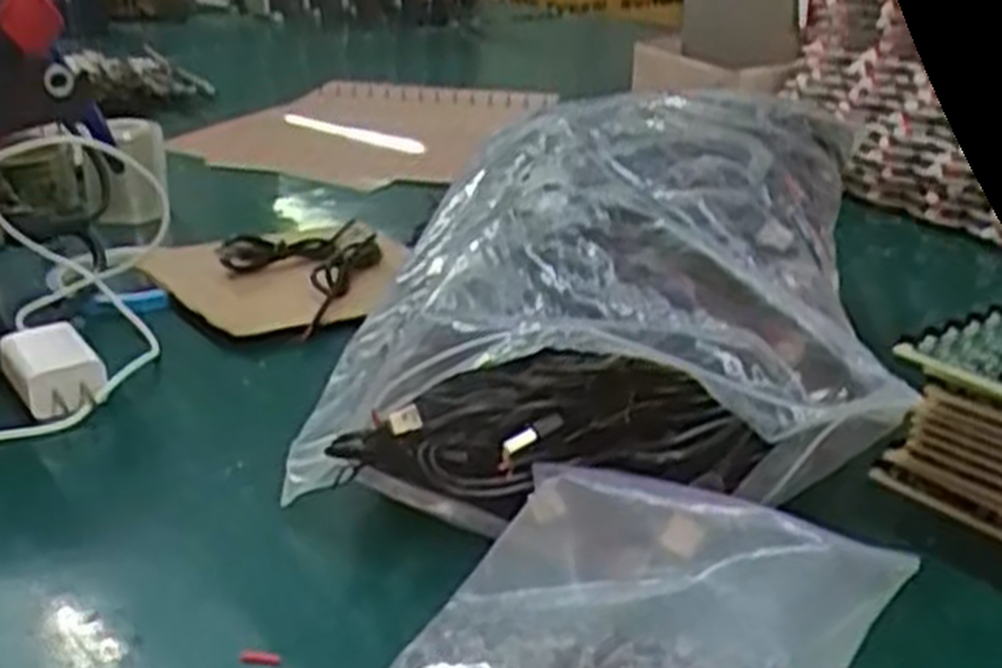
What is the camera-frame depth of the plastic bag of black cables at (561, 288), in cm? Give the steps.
Edge pixels: (283, 468), (918, 395)
True span across the view ≈ 28.8 cm
Span in pixels = √((918 − 283)² + (468 − 395)²) = 639 px
Focal length ≈ 1110 px
Depth = focal length × true span ÷ span in pixels = 1110 × 28.8 ÷ 639 = 50.0 cm
